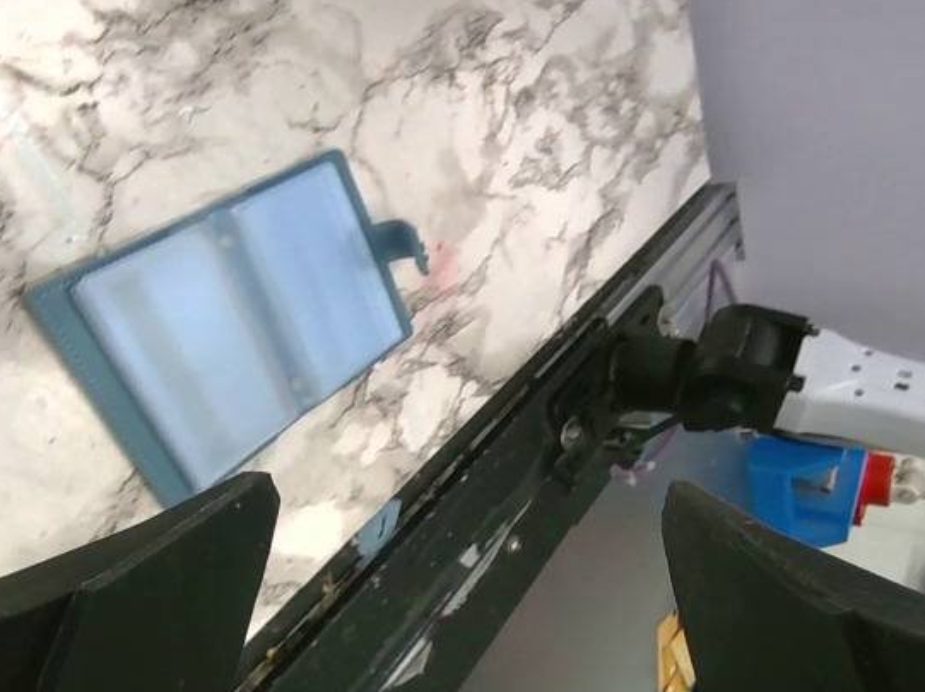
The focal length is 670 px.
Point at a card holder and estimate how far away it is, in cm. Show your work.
Pixel: (209, 332)
Edges: (186, 218), (314, 406)
Size in the image = √((314 - 186)² + (406 - 218)²) = 227 px
Actual size ≈ 10.0 cm
Distance = focal length × actual size / size in the image = 670 × 10.0 / 227 = 29.5 cm
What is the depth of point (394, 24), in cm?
34.8
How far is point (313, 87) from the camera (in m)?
0.314
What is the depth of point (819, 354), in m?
0.455
